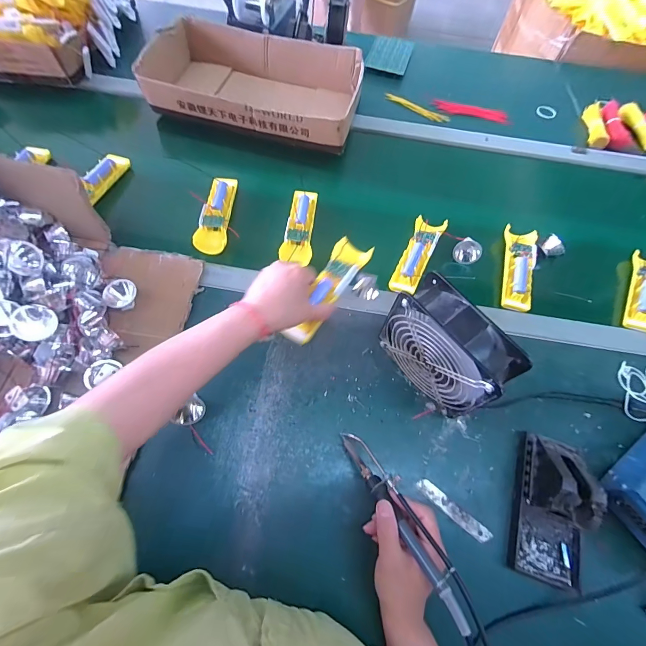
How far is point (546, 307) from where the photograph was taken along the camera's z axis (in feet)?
3.282

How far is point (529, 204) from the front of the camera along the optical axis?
2.989 feet

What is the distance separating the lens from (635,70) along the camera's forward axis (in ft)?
3.022

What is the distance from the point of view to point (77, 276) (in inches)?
18.63

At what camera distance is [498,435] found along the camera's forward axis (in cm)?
46.0

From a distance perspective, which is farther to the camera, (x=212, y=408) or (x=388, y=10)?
(x=388, y=10)

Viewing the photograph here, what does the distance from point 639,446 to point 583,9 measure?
1.216m

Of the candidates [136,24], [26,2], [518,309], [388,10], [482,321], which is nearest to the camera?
[482,321]

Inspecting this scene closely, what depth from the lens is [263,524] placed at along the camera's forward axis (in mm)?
402

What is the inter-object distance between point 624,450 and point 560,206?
26.33 inches

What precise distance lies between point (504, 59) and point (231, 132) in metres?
0.750

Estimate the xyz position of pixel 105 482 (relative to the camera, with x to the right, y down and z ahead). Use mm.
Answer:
(-171, 125, 264)

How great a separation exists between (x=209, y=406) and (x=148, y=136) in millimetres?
779

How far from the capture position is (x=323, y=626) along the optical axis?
12.40 inches

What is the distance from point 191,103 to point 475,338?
675 mm

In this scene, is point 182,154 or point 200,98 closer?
point 200,98

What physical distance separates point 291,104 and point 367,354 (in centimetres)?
56.6

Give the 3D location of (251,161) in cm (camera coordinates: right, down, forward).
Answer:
(-18.3, -41.2, 85.9)

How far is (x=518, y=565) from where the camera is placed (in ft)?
1.276

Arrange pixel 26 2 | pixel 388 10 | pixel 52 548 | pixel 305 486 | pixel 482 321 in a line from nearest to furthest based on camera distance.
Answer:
pixel 52 548, pixel 482 321, pixel 305 486, pixel 26 2, pixel 388 10

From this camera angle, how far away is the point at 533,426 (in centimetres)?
46.3

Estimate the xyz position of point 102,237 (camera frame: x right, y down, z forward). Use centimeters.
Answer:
(-34.4, -13.4, 52.5)

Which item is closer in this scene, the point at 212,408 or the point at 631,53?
the point at 212,408
